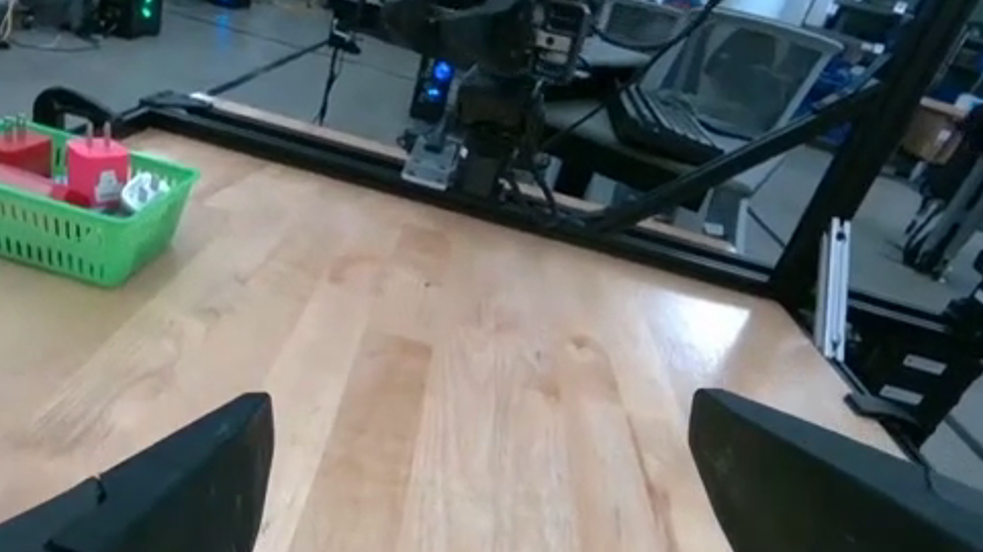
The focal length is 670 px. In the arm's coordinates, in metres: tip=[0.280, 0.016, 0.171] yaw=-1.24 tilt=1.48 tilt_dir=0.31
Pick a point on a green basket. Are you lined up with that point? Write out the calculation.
Green basket: at (45, 209)
Spot straight below the gripper: below the picture
Gap right in the picture: about -0.220 m
Gap up in the picture: about 0.296 m
Picture right, in the arm's axes = (cos(yaw), sin(yaw)) = (cos(-1.24), sin(-1.24)) = (0.325, -0.946)
Picture up, in the arm's axes = (-sin(yaw), cos(yaw)) = (0.946, 0.325)
Move = gap right * picture right + gap up * picture up = -0.220 * (0.325, -0.946) + 0.296 * (0.946, 0.325) = (0.209, 0.304) m
New position = tip + move = (0.280, 0.016) + (0.209, 0.304) = (0.489, 0.320) m
Distance to move = sqrt(0.209^2 + 0.304^2) = 0.369 m
Lined up (within 0.02 m)? 0.369 >= 0.02, so no
